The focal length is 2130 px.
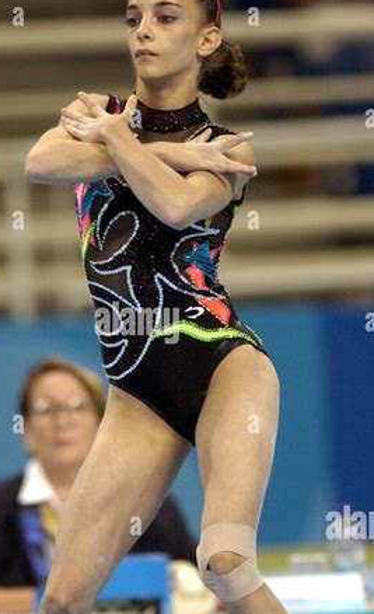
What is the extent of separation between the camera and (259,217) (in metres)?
10.2

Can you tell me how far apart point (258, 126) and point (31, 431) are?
3.57m

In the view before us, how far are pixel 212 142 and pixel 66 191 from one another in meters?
5.86

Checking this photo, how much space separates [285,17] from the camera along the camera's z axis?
1038 centimetres

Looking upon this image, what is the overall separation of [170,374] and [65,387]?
89.1 inches

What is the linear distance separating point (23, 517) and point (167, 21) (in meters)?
2.60

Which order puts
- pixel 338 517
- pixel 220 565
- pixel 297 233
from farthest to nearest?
pixel 297 233 → pixel 338 517 → pixel 220 565

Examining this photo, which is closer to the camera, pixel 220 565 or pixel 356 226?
pixel 220 565

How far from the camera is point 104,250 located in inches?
189

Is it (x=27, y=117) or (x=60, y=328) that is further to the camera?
(x=27, y=117)

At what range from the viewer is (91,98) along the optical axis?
4.79m

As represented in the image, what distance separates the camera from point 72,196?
10412mm

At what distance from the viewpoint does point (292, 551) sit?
9.32m

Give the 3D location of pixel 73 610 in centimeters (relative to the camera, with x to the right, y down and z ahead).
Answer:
(-25, 67, 470)

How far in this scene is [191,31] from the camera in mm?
4819

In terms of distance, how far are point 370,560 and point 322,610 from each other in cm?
343

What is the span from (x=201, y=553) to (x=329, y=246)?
256 inches

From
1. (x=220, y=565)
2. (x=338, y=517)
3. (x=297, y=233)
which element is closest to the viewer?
(x=220, y=565)

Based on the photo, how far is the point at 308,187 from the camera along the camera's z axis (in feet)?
35.8

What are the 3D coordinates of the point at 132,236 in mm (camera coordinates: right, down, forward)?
(-123, -159, 4777)

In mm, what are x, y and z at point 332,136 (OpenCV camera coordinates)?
(664, -776, 9736)

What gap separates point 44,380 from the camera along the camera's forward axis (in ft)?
23.0
